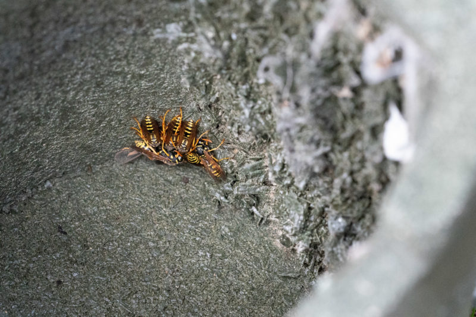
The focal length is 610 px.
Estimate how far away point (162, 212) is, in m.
0.164
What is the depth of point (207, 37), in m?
0.134
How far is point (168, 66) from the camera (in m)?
0.143
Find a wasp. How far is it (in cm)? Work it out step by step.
Position in the image: (147, 153)
Opposite edges: (116, 153), (182, 158)
Span in the image = √((182 − 116)² + (158 − 153)²) = 66 px
Physical span ≈ 1.8 cm
Distance = focal length × physical span ÷ span in the image = 610 × 1.8 ÷ 66 = 16.6 cm
